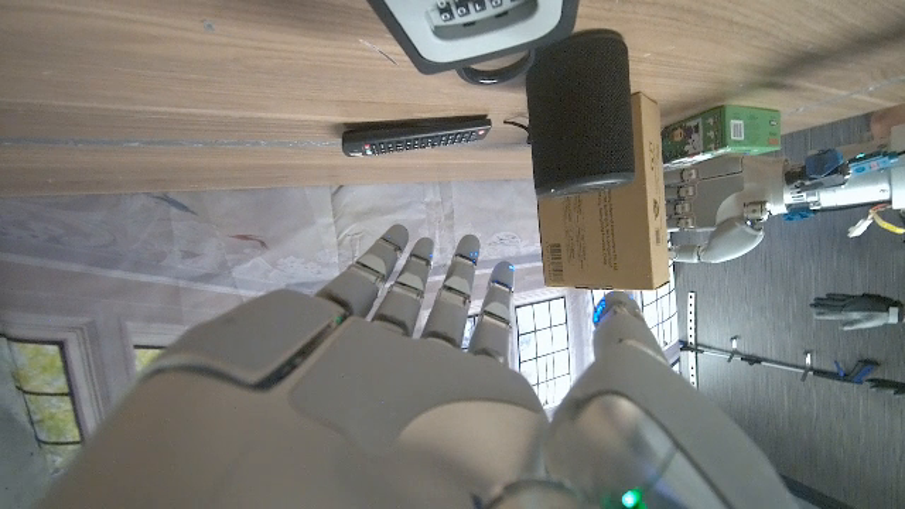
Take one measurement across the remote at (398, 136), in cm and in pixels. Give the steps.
Physical size ~ 16.7 cm
Edges: (342, 144), (490, 124)
Size in the image = sqrt((490 - 342)**2 + (144 - 124)**2) = 149 px
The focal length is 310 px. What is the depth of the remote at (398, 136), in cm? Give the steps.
Depth = focal length * physical size / size in the image = 310 * 16.7 / 149 = 34.7 cm
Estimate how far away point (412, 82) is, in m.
0.269
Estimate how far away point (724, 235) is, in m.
0.435
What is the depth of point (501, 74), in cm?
23.5
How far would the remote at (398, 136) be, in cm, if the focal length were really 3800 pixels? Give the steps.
Depth = focal length * physical size / size in the image = 3800 * 16.7 / 149 = 425.9 cm
